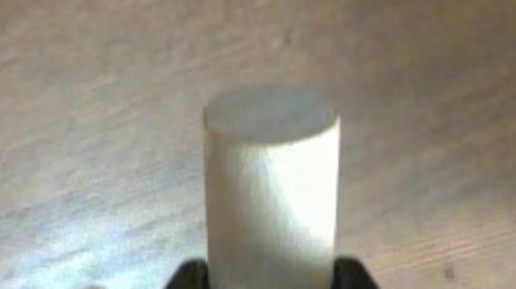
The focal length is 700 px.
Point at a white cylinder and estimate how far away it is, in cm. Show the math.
Position in the image: (268, 120)
Opposite edges: (208, 259), (332, 259)
Apparent span = 332 - 208 = 124 px
Actual span ≈ 1.5 cm
Distance from the camera = focal length × actual span / apparent span = 700 × 1.5 / 124 = 8.5 cm
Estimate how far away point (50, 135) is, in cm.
20.9
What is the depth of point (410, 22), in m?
0.19
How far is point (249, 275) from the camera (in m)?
0.08
